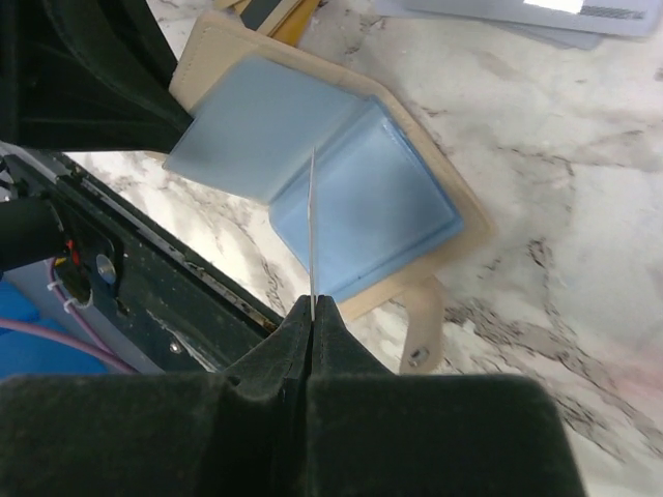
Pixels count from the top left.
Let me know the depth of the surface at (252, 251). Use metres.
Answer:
0.27 metres
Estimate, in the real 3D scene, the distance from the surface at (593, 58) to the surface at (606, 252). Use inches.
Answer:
3 inches
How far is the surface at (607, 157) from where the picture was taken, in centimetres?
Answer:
15 centimetres
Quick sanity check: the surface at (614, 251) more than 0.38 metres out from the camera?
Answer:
No
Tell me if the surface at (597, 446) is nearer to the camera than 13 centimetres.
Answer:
No
